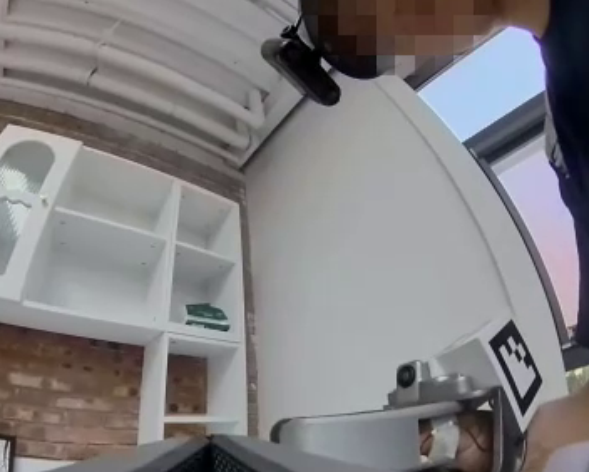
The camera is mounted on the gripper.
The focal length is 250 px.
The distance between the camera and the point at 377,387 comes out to 83.8 cm.
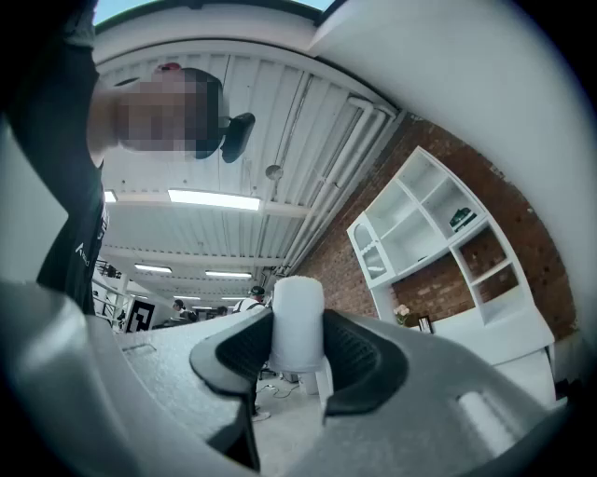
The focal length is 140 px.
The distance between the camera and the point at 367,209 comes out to 126.6 cm.
